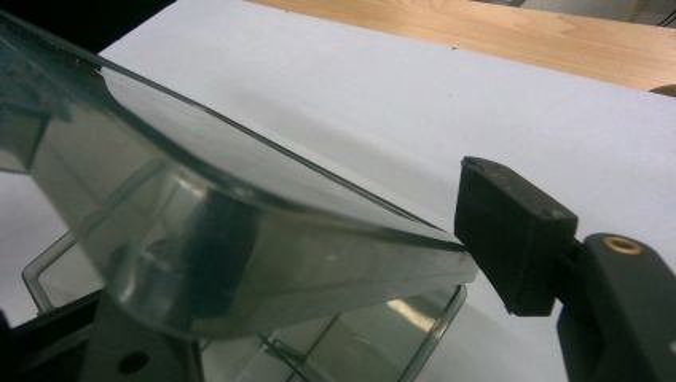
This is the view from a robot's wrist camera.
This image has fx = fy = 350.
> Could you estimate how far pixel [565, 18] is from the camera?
0.299 m
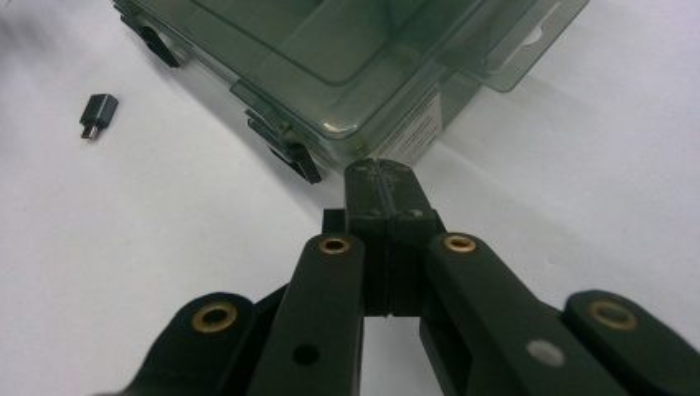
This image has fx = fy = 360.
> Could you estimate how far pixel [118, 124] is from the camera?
0.195 m
